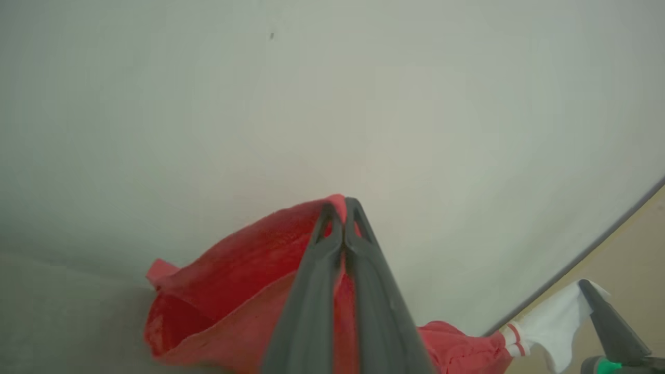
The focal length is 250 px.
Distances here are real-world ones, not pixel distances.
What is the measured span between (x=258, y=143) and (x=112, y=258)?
25.4 cm

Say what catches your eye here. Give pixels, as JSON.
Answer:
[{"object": "garment", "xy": [228, 280]}]

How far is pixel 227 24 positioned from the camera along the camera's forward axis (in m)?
0.259

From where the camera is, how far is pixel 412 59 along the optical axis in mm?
355

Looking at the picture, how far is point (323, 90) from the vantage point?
0.330 m

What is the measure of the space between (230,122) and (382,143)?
0.749 ft

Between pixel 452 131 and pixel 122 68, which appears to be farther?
pixel 452 131

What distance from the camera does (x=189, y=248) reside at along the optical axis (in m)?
0.367

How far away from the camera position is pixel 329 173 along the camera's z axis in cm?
39.5

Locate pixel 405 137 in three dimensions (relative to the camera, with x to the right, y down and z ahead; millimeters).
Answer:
(118, -99, 418)

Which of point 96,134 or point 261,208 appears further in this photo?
point 261,208

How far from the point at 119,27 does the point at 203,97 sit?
93mm

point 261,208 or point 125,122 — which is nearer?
point 125,122

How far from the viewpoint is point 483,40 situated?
37.8 centimetres

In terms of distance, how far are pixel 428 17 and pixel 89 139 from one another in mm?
437

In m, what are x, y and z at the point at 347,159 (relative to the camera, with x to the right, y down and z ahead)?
(0.021, -0.059, 0.396)

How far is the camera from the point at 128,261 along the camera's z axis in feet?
1.118

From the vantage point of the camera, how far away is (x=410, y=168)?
453mm
